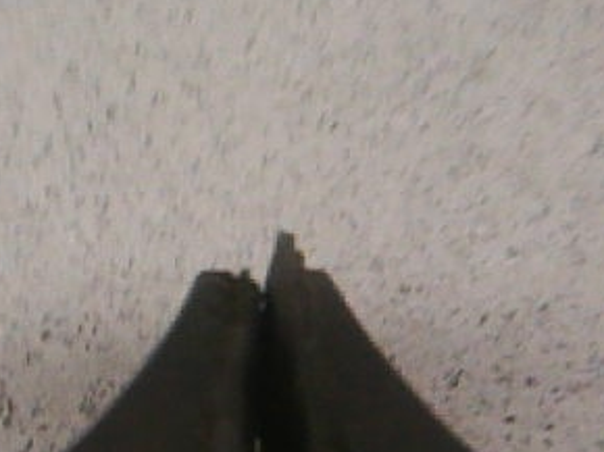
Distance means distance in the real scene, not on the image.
distance from the spot at pixel x=263, y=40 to the spot at pixel x=336, y=434 is roughly 224 mm
The estimated depth of the spot at pixel x=194, y=321 from the camera is 108 mm.
The spot at pixel x=336, y=434 appears at a camera distance of 85 mm.
Going straight from the spot at pixel x=194, y=321 to the spot at pixel x=165, y=319 covers 157 mm.
The z-distance from the camera to the spot at pixel x=467, y=282 is 271 mm.
